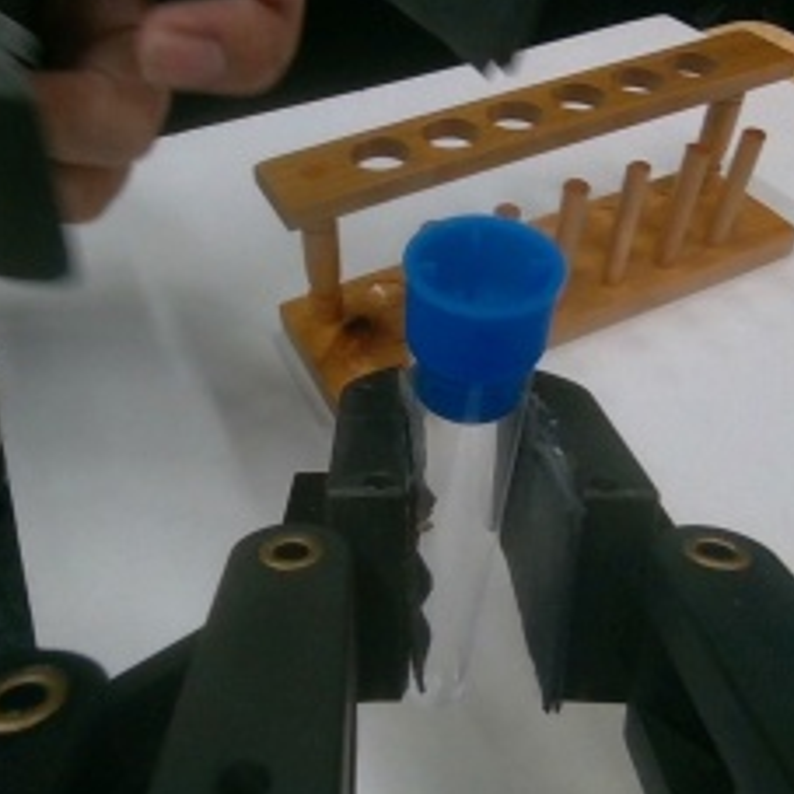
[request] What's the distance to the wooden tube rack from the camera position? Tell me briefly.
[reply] Around 35.6 centimetres.
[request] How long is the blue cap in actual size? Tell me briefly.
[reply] 1.9 centimetres end to end.
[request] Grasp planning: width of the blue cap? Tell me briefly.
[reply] 1.2 centimetres, roughly.
